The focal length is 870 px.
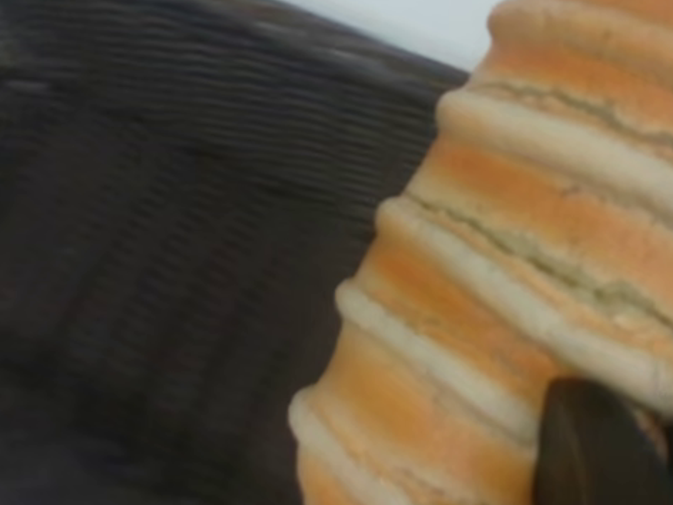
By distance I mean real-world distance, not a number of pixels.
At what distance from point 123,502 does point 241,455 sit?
1.82 inches

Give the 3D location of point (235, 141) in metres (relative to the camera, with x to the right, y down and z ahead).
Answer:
(-0.041, -0.045, 0.350)

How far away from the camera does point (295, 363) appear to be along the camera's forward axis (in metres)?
0.334

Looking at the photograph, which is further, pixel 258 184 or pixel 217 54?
pixel 258 184

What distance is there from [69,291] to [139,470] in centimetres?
7.9

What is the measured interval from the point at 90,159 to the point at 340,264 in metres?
0.119

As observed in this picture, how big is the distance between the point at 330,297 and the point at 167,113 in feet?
0.337

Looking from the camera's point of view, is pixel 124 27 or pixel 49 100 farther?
pixel 49 100

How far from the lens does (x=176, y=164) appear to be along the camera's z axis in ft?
1.200

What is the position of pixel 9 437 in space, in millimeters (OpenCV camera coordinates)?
(-116, 65, 304)

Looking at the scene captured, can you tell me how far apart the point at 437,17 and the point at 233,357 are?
0.179 meters

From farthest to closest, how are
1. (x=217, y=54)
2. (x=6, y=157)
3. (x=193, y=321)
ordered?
(x=6, y=157), (x=193, y=321), (x=217, y=54)

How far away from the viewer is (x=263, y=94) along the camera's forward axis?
32.1 cm

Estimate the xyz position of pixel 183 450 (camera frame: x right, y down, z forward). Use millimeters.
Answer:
(-57, 74, 324)

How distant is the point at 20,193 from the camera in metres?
0.366

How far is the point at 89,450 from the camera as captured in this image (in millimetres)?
322

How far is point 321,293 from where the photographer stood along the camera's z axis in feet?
1.130

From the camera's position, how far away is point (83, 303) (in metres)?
0.347

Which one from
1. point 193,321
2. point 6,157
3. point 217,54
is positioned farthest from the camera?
point 6,157

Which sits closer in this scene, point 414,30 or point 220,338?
point 220,338

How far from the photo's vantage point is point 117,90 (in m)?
0.362

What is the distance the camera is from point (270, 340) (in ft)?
1.112

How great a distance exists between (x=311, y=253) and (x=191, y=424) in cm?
8.2
